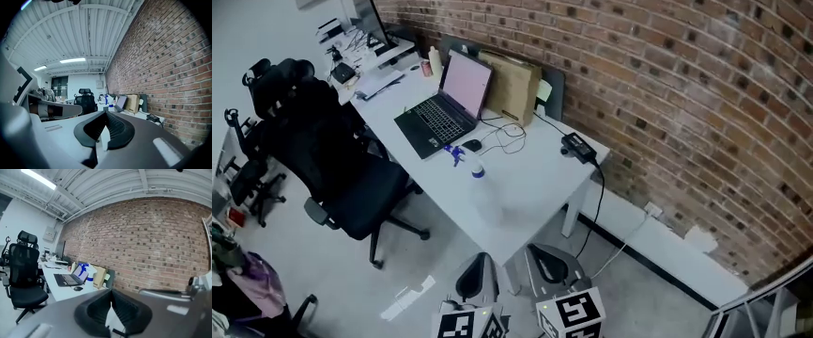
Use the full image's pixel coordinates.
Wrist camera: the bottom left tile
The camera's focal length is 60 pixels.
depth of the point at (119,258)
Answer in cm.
90.8
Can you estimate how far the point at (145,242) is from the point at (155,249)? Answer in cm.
15.2
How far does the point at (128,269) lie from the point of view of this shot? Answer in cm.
79.7
